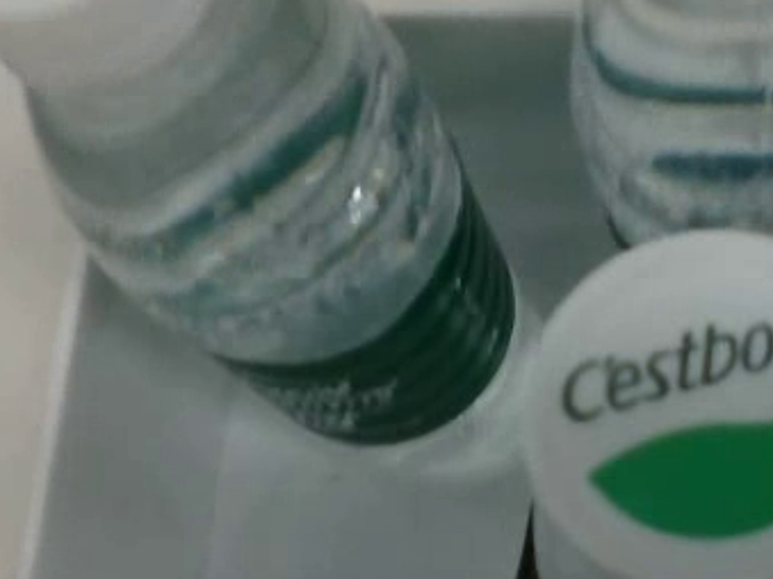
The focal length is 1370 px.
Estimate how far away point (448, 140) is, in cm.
23.7
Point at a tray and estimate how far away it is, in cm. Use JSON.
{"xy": [201, 545], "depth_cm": 32.6}
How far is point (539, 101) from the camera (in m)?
0.299
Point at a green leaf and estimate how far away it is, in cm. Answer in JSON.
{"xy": [708, 479], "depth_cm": 13.0}
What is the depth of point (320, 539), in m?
0.327
